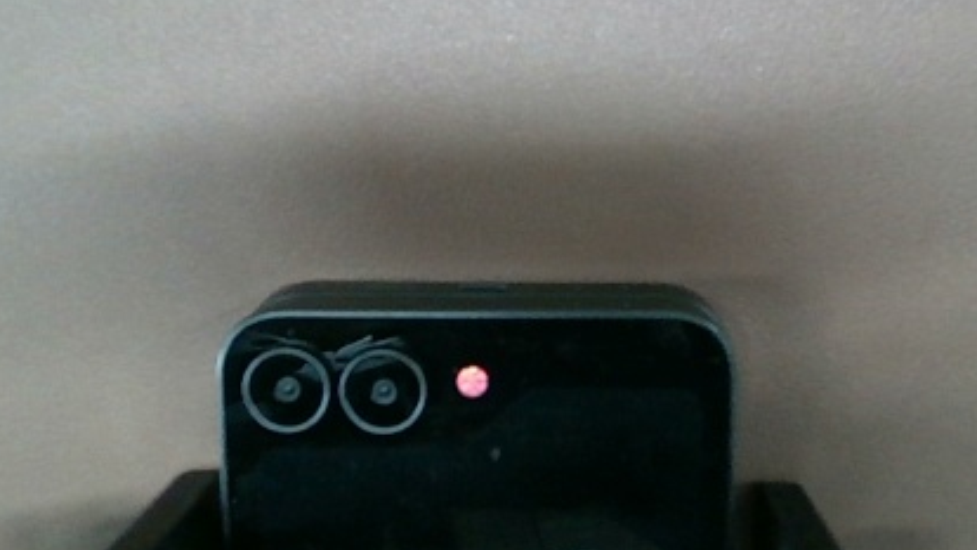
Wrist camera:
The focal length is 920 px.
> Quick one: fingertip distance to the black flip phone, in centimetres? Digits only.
4.3
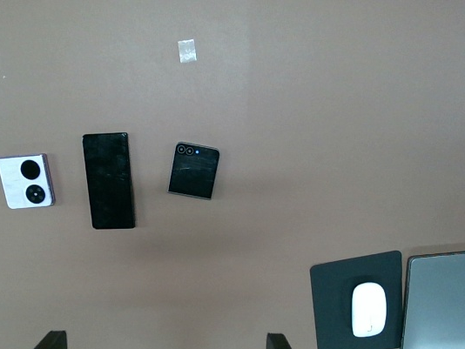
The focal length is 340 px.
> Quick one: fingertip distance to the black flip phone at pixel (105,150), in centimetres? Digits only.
41.8
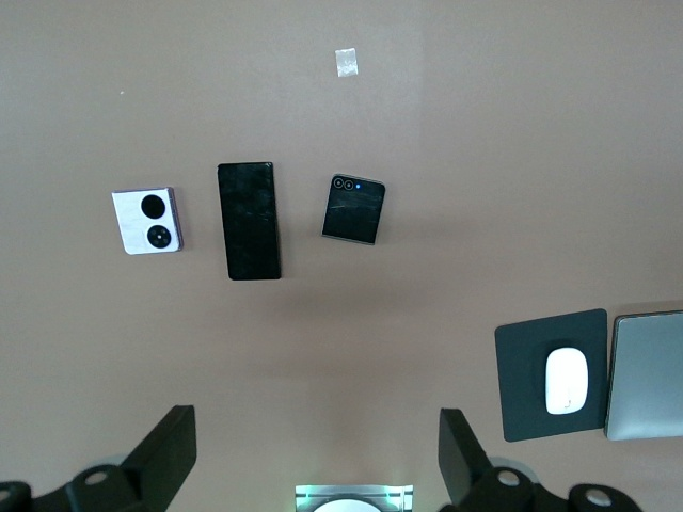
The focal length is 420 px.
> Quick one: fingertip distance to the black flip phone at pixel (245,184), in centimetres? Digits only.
41.7
